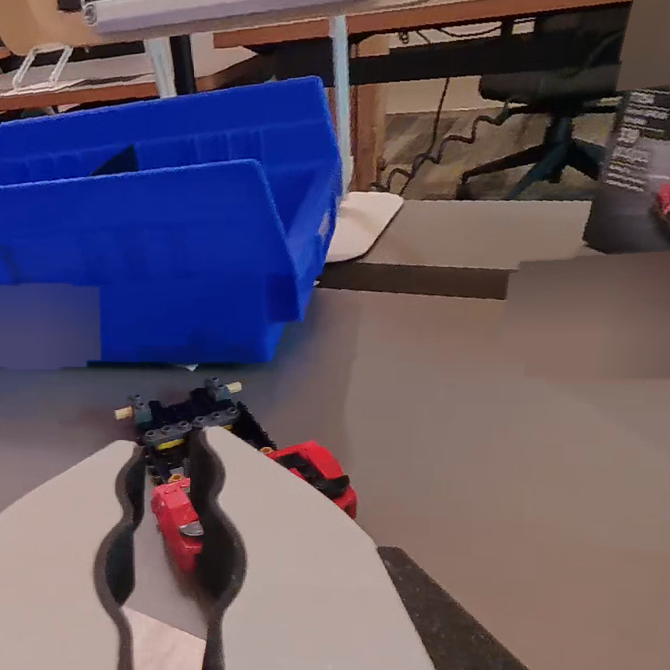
(1) how far is the surface at x=355, y=583 from the surface at x=483, y=302 in real life
Roughly is fine.
Solution: 35 cm
(2) how far is the surface at x=650, y=651 from the surface at x=212, y=118 in real life
Roughly is fine.
Solution: 42 cm
(3) how far is the surface at x=560, y=128 from the surface at x=126, y=233 in real life
Roughly is fine.
Solution: 265 cm
